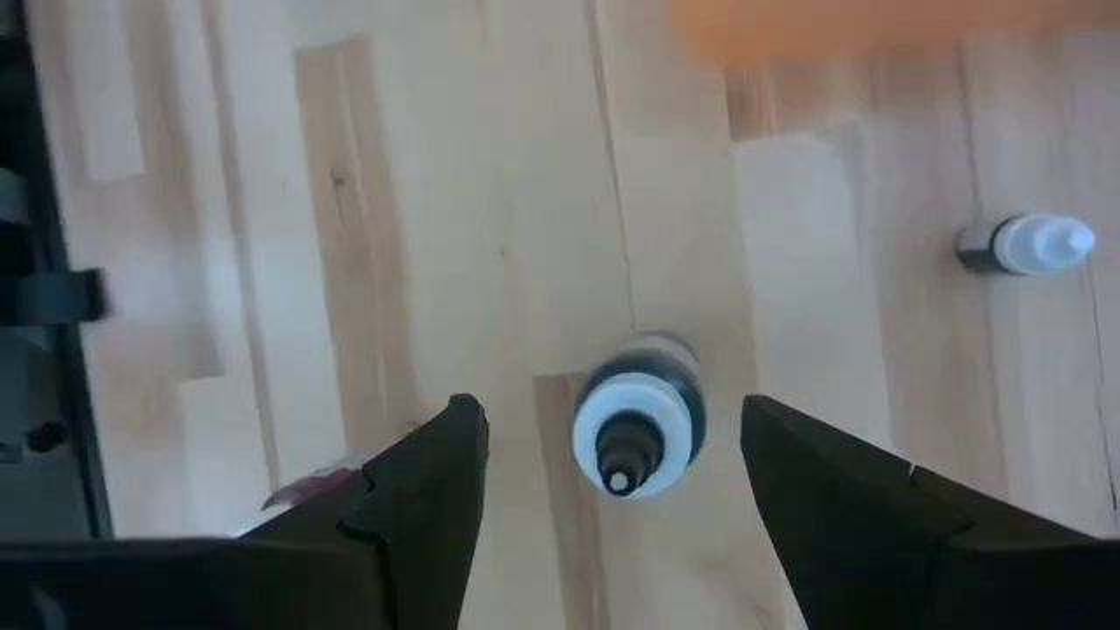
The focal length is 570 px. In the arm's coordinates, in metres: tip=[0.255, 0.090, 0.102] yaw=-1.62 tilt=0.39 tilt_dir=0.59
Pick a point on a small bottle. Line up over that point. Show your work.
Small bottle: pixel (1024, 245)
Where the gripper would land: (629, 397)
Offset right in the picture ≈ 0.104 m
Offset up in the picture ≈ 0.036 m
Picture right, in the arm's axes = (cos(yaw), sin(yaw)) = (cos(-1.62), sin(-1.62)) = (-0.049, -0.999)
Picture up, in the arm's axes = (-sin(yaw), cos(yaw)) = (0.999, -0.049)
Move = offset right × picture right + offset up × picture up = 0.104 × (-0.049, -0.999) + 0.036 × (0.999, -0.049) = (0.031, -0.106) m
Target = tip + move = (0.255, 0.090) + (0.031, -0.106) = (0.286, -0.016) m
Distance to move = √(0.031² + (-0.106)²) = 0.110 m
Lined up to begin with (within 0.02 m)? 0.110 ≥ 0.02, so no
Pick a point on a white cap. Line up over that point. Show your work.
White cap: pixel (597, 410)
Where the gripper would land: (629, 397)
Offset right in the picture ≈ -0.008 m
Offset up in the picture ≈ -0.003 m
Picture right, in the arm's axes = (cos(yaw), sin(yaw)) = (cos(-1.62), sin(-1.62)) = (-0.049, -0.999)
Picture up, in the arm's axes = (-sin(yaw), cos(yaw)) = (0.999, -0.049)
Move = offset right × picture right + offset up × picture up = -0.008 × (-0.049, -0.999) + (-0.003) × (0.999, -0.049) = (-0.003, 0.008) m
Target = tip + move = (0.255, 0.090) + (-0.003, 0.008) = (0.252, 0.098) m
Distance to move = √((-0.003)² + 0.008²) = 0.009 m
Lined up to begin with (within 0.02 m)? 0.009 < 0.02, so yes
